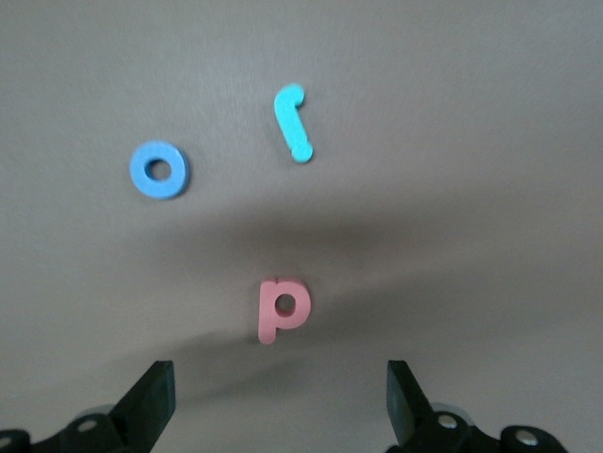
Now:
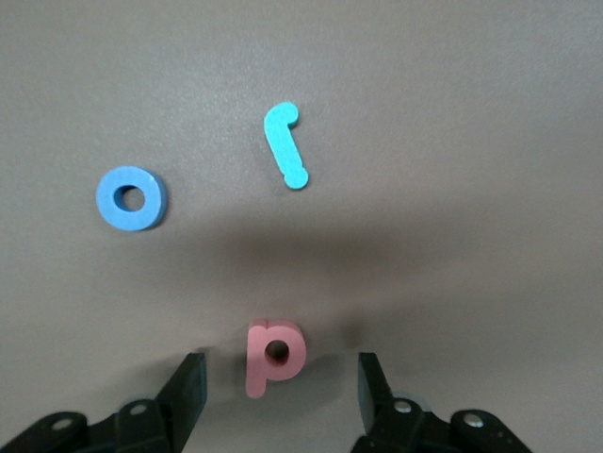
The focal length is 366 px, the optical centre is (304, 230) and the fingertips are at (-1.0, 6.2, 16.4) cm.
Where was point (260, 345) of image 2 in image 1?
[271, 297]
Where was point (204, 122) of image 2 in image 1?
[222, 103]
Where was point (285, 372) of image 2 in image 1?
[292, 321]
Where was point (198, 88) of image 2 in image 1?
[216, 72]
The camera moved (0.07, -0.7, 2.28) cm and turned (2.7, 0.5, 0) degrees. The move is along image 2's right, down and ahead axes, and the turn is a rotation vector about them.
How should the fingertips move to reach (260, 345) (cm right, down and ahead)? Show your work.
Same point in image 1: (271, 297)
Lens distortion: small
Without the rotation = (271, 297) rotated by (-2.7, -0.5, 0) degrees = (267, 315)
Shift in y = 315 - 345 = -30 px
Pixels from centre = 315 - 230 = 85 px
Depth = (focal length · move down - pixels from centre · move ahead) / shift = (366 · (-0.7) - 85 · 2.28) / (-30) = (-256.2 - 193.8) / (-30) = -450 / (-30) = 15.0 cm
Right of the camera = (x - centre x) · depth / focal length = (260 - 304) · 15.0 / 366 = -1.8 cm
Down from the camera = (y - centre y) · depth / focal length = (345 - 230) · 15.0 / 366 = 4.7 cm
Offset = (right, down, depth) - fingertips = (-1.8, 4.7, 15.0) - (-1.0, 6.2, 16.4) = (-0.8, -1.5, -1.4) cm
Would the fingertips close on that exact spot? maybe
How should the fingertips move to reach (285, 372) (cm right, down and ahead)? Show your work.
Same point in image 1: (292, 321)
Lens distortion: small
Without the rotation = (292, 321) rotated by (-2.7, -0.5, 0) degrees = (289, 340)
Shift in y = 340 - 372 = -32 px
Pixels from centre = 340 - 230 = 110 px
Depth = (focal length · move down - pixels from centre · move ahead) / shift = (366 · (-0.7) - 110 · 2.28) / (-32) = (-256.2 - 250.8) / (-32) = -507 / (-32) = 15.8 cm
Right of the camera = (x - centre x) · depth / focal length = (285 - 304) · 15.8 / 366 = -0.8 cm
Down from the camera = (y - centre y) · depth / focal length = (372 - 230) · 15.8 / 366 = 6.1 cm
Offset = (right, down, depth) - fingertips = (-0.8, 6.1, 15.8) - (-1.0, 6.2, 16.4) = (0.2, -0.1, -0.6) cm
Would the fingertips close on that exact spot? yes
